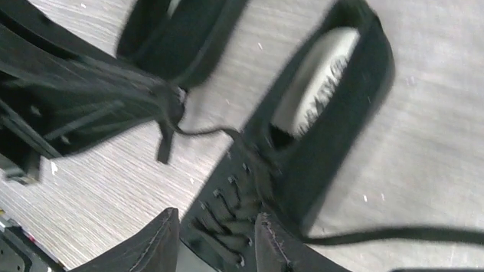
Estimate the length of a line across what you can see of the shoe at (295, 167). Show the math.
Physical size: about 6.8 cm
Opposite edges: (243, 131), (325, 188)
Apparent size = sqrt((325 - 243)^2 + (188 - 131)^2) = 100 px
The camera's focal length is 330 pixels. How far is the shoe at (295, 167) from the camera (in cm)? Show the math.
Depth = focal length * physical size / apparent size = 330 * 6.8 / 100 = 22.4 cm
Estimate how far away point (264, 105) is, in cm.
21.8
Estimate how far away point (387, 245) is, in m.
0.23
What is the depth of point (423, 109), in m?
0.22
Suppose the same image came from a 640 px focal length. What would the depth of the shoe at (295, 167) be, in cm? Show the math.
Depth = focal length * physical size / apparent size = 640 * 6.8 / 100 = 43.5 cm
